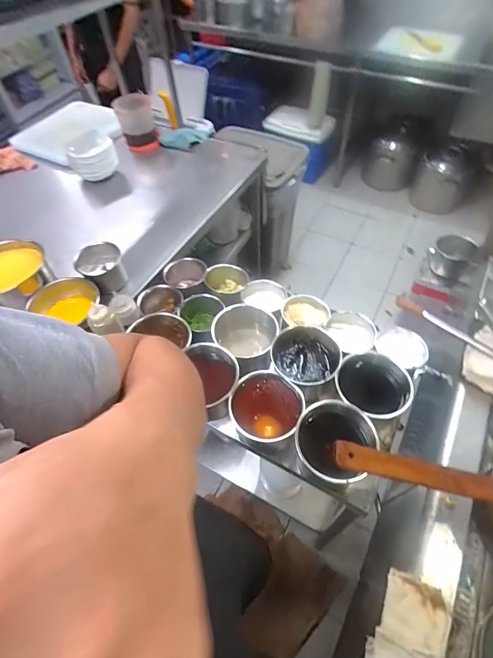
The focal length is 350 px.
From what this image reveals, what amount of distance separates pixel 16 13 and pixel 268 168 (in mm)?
899

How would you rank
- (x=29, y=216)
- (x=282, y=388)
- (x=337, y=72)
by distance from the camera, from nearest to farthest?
(x=282, y=388), (x=29, y=216), (x=337, y=72)

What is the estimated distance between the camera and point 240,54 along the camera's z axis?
2.233 metres

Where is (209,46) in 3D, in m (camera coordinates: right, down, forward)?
(-0.242, -1.836, 2.281)

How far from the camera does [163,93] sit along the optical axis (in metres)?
1.626

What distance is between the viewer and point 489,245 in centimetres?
111.2

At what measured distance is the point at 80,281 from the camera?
0.910m

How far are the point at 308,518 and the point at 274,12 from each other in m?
2.635

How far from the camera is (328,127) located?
248.7 centimetres

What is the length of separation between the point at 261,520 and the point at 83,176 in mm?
1504

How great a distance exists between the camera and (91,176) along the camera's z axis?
51.81 inches

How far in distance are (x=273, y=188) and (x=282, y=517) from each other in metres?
1.362

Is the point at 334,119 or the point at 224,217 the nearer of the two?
the point at 224,217

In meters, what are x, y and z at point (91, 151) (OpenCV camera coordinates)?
(-0.531, -0.607, 1.203)

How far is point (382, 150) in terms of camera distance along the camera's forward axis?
2.410 m

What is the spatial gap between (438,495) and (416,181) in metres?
2.299

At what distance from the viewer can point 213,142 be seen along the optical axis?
1.451m

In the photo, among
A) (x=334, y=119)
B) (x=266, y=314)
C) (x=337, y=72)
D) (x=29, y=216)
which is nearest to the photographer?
(x=266, y=314)

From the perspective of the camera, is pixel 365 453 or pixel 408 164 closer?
pixel 365 453

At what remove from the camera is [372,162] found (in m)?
2.475

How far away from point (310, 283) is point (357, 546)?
136.2 centimetres

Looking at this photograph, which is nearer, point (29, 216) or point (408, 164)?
point (29, 216)

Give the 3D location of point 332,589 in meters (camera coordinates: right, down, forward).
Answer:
(0.289, 0.876, 1.181)
